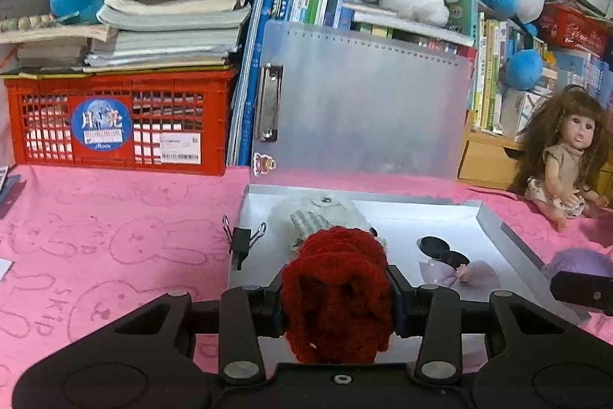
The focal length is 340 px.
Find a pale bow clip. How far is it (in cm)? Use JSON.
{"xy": [460, 272], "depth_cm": 29.7}
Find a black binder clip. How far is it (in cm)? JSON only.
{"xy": [241, 243], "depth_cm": 25.8}
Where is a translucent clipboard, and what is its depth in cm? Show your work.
Pixel: (361, 101)
Endpoints: (354, 172), (369, 35)
Span in the image = sqrt((369 - 354)^2 + (172 - 35)^2) = 138 px
Real span: about 19.7 cm
Distance from the camera = focal length * real span / span in the image = 340 * 19.7 / 138 = 48.5 cm
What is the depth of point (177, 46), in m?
0.345
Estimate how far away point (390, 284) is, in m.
0.116
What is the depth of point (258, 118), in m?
0.404
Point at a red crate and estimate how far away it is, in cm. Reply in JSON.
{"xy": [118, 119], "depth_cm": 37.5}
